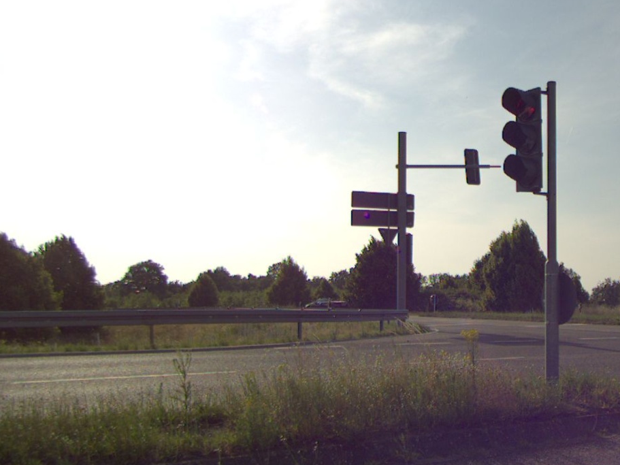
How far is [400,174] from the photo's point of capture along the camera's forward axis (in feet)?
85.0

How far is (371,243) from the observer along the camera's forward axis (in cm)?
6646

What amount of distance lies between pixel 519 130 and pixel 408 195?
19.0 m

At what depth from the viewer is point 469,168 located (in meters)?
26.7

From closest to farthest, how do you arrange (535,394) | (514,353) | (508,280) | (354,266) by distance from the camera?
1. (535,394)
2. (514,353)
3. (508,280)
4. (354,266)

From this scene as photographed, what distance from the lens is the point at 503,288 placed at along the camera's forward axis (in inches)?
2091

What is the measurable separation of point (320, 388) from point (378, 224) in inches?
787

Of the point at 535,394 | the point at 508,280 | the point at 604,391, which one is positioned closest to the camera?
the point at 535,394

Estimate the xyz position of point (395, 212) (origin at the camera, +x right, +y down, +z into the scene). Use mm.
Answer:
(3337, -762, 25813)

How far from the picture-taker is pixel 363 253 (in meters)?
66.0

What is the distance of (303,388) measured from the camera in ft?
20.1

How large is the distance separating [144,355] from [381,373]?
23.0ft

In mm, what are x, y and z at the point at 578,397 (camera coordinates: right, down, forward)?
(2981, 1752, 6988)

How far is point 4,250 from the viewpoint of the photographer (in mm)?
41887

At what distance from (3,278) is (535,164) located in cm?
4200

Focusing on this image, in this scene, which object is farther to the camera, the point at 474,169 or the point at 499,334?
the point at 474,169

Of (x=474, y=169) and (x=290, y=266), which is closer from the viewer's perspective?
(x=474, y=169)

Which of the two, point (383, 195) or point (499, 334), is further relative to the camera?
point (383, 195)

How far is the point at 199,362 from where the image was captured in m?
11.7

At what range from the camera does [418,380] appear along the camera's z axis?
6490mm

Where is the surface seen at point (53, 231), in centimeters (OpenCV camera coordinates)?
(-2047, 7, 5986)

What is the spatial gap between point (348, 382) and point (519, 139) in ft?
11.0

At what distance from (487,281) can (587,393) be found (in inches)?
1922
